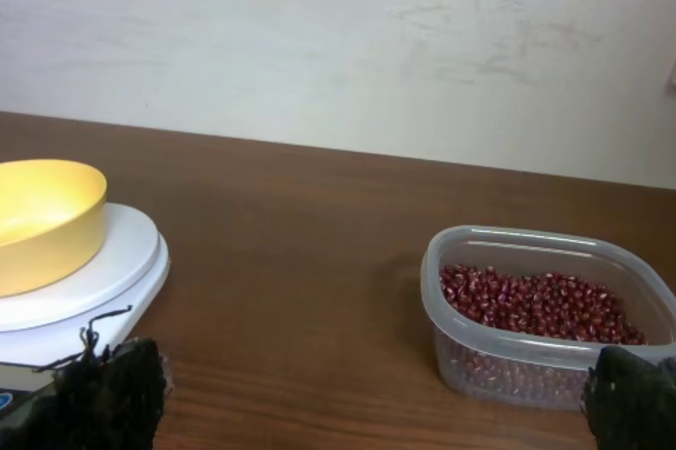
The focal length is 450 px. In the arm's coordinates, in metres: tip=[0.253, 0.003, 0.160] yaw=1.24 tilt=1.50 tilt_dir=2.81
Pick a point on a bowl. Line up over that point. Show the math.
Bowl: pixel (24, 222)
Spot straight below the gripper: below the picture
Error right in the picture ≈ -0.268 m
Error up in the picture ≈ 0.223 m
Picture right, in the arm's axes = (cos(yaw), sin(yaw)) = (cos(1.24), sin(1.24)) = (0.325, 0.946)
Picture up, in the arm's axes = (-sin(yaw), cos(yaw)) = (-0.946, 0.325)
Move = error right × picture right + error up × picture up = -0.268 × (0.325, 0.946) + 0.223 × (-0.946, 0.325) = (-0.298, -0.181) m
New position = tip + move = (0.253, 0.003) + (-0.298, -0.181) = (-0.045, -0.178) m
Length of the move = √((-0.298)² + (-0.181)²) = 0.349 m
Lined up before the move (within 0.02 m)? 0.349 ≥ 0.02, so no
